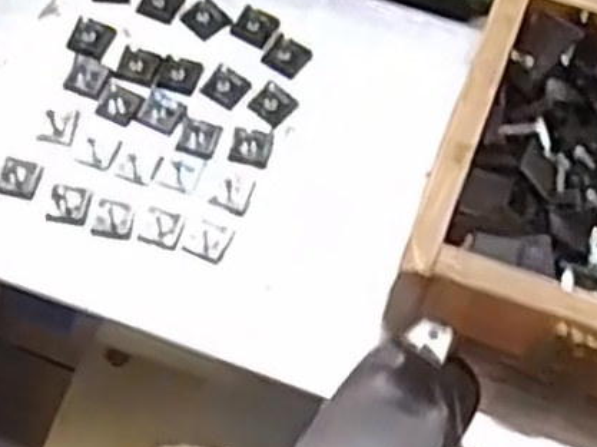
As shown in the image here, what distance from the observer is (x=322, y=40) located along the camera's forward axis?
0.50 meters

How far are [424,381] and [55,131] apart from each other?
20.1 cm

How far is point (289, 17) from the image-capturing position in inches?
19.94

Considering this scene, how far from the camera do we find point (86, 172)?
46.3 cm

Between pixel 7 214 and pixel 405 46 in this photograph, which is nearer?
pixel 7 214

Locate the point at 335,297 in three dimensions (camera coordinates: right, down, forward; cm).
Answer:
(1.6, 3.2, 44.8)

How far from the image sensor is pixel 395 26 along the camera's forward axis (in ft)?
1.68

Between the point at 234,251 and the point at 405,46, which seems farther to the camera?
the point at 405,46

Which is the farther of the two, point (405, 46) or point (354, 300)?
point (405, 46)

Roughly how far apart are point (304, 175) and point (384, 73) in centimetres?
6.8

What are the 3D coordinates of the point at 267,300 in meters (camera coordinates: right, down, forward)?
(-0.014, 0.033, 0.447)

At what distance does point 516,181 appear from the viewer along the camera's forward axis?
43.5 centimetres

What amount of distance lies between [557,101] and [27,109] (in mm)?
234

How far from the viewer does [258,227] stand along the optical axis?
459 mm

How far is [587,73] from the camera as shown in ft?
1.46

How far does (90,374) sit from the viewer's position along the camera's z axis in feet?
1.78

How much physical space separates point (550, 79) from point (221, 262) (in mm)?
158

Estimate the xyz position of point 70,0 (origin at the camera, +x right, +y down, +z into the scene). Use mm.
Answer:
(-111, -108, 501)

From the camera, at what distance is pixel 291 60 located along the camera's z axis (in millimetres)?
493

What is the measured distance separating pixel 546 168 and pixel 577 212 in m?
0.02

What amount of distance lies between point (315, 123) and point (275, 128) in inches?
0.75
